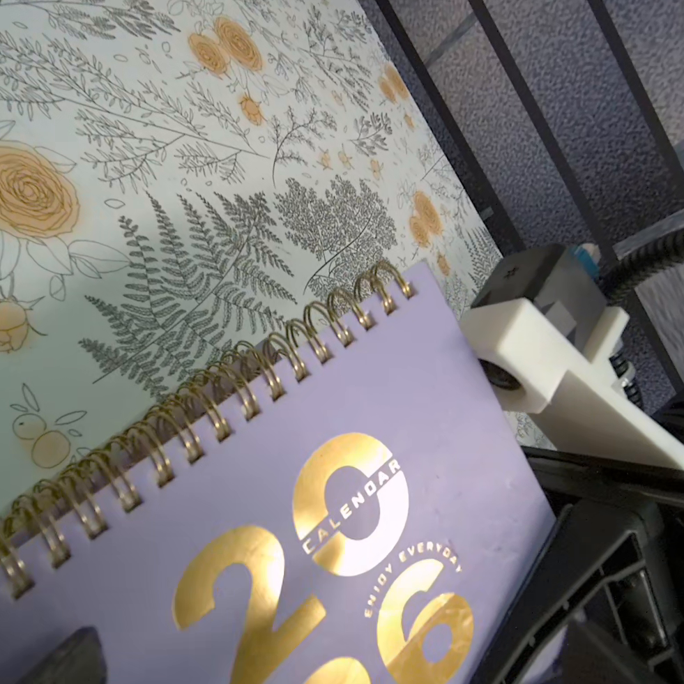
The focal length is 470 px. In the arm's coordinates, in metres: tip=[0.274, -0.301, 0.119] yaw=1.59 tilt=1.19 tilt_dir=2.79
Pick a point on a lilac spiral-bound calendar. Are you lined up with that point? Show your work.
Lilac spiral-bound calendar: at (292, 597)
Spot straight below the gripper: (263, 653)
Error right in the picture ~ 0.004 m
Error up in the picture ~ 0.011 m
Picture right, in the arm's axes = (cos(yaw), sin(yaw)) = (cos(1.59), sin(1.59)) = (-0.019, 1.000)
Picture up, in the arm's axes = (-sin(yaw), cos(yaw)) = (-1.000, -0.019)
Move = error right * picture right + error up * picture up = 0.004 * (-0.019, 1.000) + 0.011 * (-1.000, -0.019) = (-0.011, 0.004) m
Target = tip + move = (0.274, -0.301) + (-0.011, 0.004) = (0.263, -0.297) m
Distance to move = sqrt((-0.011)**2 + 0.004**2) = 0.012 m
Lined up (within 0.02 m)? 0.012 < 0.02, so yes
